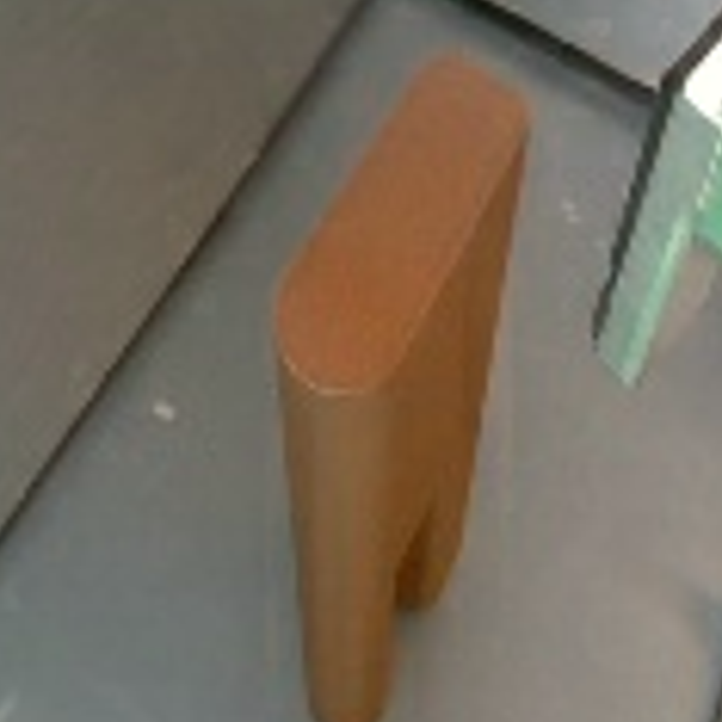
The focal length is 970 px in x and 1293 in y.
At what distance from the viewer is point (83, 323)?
32.0 centimetres

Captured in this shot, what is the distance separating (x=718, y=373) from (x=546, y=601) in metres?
0.09

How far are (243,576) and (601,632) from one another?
111mm

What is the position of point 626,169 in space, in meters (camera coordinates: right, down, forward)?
(0.103, -0.056, 0.375)

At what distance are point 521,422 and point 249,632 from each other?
104 mm

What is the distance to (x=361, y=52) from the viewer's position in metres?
0.40

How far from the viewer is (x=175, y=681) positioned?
11.57 inches

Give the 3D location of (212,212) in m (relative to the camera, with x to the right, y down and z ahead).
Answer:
(-0.054, -0.041, 0.352)

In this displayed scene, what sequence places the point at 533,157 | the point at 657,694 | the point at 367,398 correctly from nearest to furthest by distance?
1. the point at 367,398
2. the point at 657,694
3. the point at 533,157

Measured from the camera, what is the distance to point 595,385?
13.24 inches

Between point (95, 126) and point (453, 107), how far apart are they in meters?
0.18

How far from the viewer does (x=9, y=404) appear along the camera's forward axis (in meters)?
0.30

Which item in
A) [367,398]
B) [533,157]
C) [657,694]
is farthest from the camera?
[533,157]

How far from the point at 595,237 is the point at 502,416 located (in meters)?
0.07

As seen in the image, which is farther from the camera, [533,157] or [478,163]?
[533,157]

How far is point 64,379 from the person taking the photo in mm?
316

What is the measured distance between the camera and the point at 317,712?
0.28 m

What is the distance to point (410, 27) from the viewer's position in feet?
1.33

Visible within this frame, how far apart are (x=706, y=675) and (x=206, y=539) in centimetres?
15.7

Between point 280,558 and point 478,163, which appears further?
point 280,558

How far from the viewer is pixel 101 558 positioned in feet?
1.01

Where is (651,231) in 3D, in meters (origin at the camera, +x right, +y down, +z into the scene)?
(0.037, -0.012, 0.123)

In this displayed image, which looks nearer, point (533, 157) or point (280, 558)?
point (280, 558)
